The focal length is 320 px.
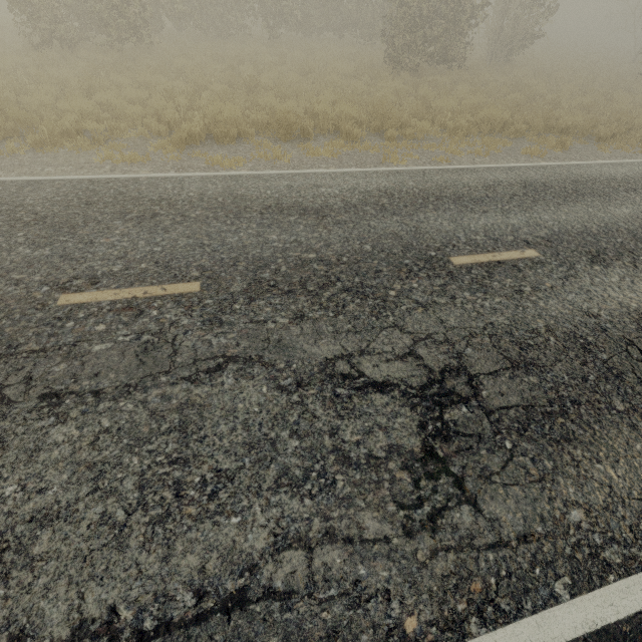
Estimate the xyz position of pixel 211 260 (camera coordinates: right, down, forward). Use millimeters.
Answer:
(-1465, -809, 4281)

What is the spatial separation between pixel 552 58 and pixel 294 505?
32.8 meters

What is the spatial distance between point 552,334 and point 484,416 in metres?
1.61

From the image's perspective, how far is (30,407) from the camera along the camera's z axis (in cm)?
273

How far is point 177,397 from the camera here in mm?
2895

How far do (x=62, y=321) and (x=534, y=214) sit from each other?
291 inches

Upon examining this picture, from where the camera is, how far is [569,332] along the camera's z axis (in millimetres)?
3844

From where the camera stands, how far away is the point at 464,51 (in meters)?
16.1

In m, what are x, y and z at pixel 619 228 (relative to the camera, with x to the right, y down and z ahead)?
(5.36, -1.67, 5.77)

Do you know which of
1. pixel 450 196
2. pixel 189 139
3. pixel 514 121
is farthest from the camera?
pixel 514 121

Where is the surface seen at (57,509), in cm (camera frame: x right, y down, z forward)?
(-187, 133, 228)

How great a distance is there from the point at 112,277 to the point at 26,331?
102 cm

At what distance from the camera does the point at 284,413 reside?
2.88 meters

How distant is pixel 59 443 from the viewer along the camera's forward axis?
2.56m

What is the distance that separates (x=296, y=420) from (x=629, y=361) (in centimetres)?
380

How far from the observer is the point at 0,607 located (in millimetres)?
1930

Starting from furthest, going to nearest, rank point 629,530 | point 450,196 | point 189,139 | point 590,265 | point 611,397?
point 189,139, point 450,196, point 590,265, point 611,397, point 629,530

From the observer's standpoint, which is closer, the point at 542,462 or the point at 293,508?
the point at 293,508

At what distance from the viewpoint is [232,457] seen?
2.60 meters

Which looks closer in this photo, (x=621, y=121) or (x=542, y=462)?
(x=542, y=462)

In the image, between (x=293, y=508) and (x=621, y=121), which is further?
(x=621, y=121)

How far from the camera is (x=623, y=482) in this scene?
2.73 m
